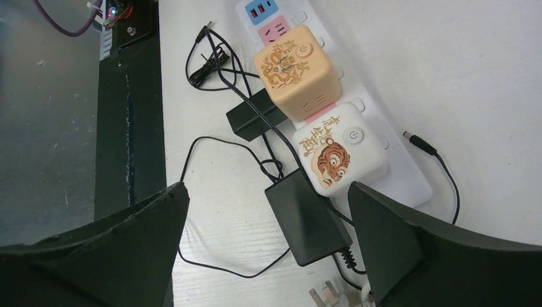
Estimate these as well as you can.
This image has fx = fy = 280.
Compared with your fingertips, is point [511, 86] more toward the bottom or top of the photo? Point [511, 86] is nearer the top of the photo than the fingertips.
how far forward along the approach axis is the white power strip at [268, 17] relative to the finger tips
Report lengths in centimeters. Something like 25.0 centimeters.
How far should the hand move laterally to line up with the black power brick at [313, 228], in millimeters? Estimate: 34 millimeters right.
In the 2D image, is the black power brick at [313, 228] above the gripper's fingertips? No.
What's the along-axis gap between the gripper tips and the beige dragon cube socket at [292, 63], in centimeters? 12.1 centimeters more.
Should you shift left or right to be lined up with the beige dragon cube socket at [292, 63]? I'd say right.
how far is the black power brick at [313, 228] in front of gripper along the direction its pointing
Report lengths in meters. 0.012 meters along the approach axis.
